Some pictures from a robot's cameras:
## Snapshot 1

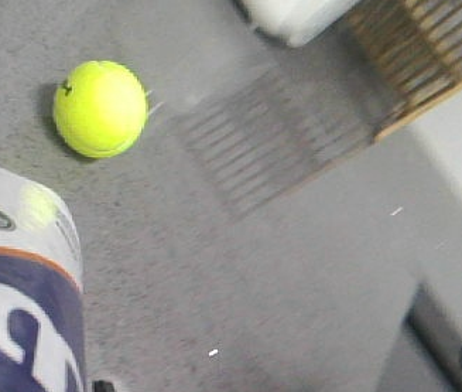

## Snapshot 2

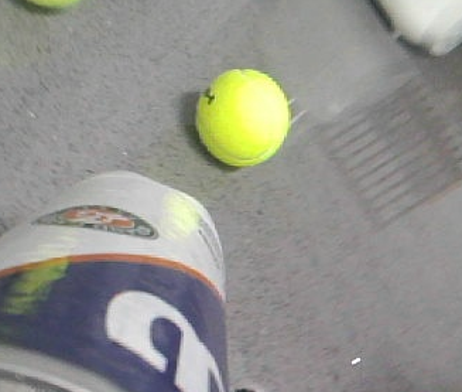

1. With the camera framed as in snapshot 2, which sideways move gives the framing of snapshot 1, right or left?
right
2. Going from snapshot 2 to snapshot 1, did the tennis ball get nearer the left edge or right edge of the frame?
left edge
